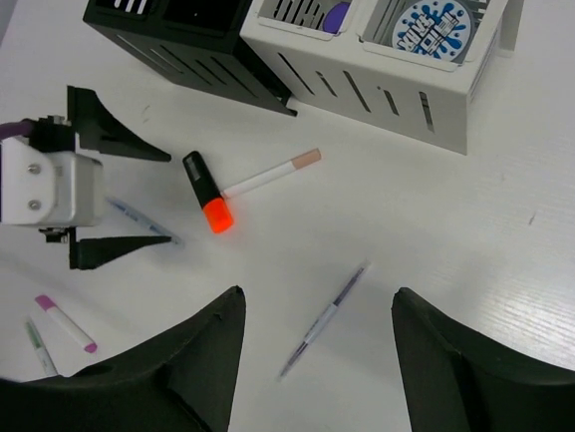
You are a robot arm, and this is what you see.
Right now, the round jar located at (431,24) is 9.8 inches from the gripper tips.
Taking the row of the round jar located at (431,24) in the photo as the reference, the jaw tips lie below it.
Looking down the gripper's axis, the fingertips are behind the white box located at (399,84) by 7.2 inches.
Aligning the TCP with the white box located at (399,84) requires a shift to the right.
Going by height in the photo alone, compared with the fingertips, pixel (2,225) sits higher.
